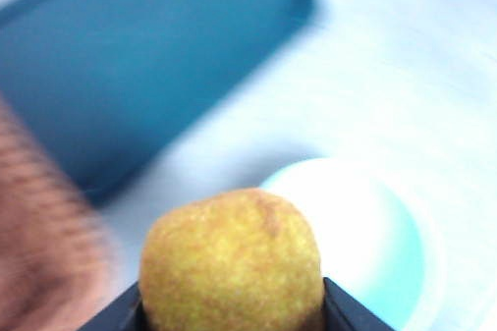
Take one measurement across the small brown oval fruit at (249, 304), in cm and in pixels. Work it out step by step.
Actual span: about 4.1 cm
Edge pixels: (143, 304), (321, 304)
Apparent span = 321 - 143 = 178 px
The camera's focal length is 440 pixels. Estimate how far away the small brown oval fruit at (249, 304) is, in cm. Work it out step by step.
Depth = focal length * actual span / apparent span = 440 * 4.1 / 178 = 10.1 cm
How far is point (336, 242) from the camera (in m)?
0.326
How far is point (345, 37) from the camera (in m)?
0.379
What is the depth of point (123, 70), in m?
0.331
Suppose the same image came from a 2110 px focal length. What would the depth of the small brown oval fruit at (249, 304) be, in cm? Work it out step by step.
Depth = focal length * actual span / apparent span = 2110 * 4.1 / 178 = 48.6 cm
